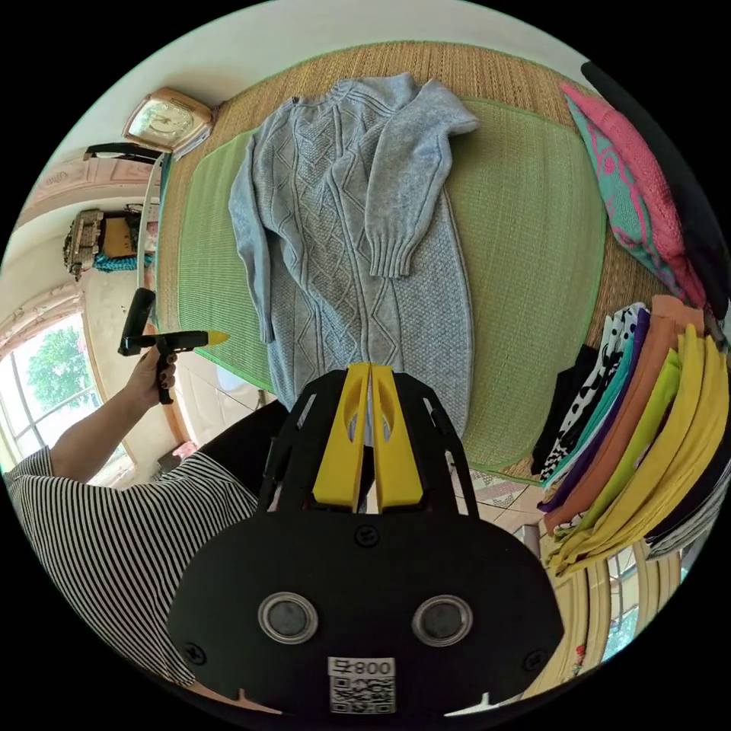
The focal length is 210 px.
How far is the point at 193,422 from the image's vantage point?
2054mm

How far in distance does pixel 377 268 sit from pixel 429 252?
0.085 metres

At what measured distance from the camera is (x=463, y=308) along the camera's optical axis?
0.926ft

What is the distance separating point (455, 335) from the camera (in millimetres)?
301

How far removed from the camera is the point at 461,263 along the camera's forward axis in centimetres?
26.4

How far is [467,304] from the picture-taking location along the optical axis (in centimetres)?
27.8

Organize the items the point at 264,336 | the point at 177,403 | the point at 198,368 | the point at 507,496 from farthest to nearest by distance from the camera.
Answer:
the point at 177,403
the point at 198,368
the point at 507,496
the point at 264,336

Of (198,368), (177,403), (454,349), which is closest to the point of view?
(454,349)

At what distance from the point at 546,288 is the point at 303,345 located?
43.0cm

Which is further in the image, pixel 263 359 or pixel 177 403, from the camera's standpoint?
pixel 177 403

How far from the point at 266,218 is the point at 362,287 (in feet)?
0.842

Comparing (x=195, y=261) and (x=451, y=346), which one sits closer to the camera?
(x=451, y=346)

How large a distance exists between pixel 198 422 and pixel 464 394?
2754 mm

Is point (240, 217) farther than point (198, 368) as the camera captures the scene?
No

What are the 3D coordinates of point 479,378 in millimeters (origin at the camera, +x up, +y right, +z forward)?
(-9, 180, 317)

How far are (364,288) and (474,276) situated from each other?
0.172 metres

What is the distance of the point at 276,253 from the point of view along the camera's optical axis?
369 mm

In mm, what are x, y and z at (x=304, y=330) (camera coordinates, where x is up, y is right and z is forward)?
(80, -120, 393)

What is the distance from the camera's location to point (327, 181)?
0.278 meters

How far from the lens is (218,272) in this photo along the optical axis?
1.482ft

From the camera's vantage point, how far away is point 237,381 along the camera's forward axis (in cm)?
139.1

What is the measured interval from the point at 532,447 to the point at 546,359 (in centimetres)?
16.9

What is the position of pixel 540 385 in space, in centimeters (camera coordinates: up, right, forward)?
(-2.2, 28.2, 28.1)
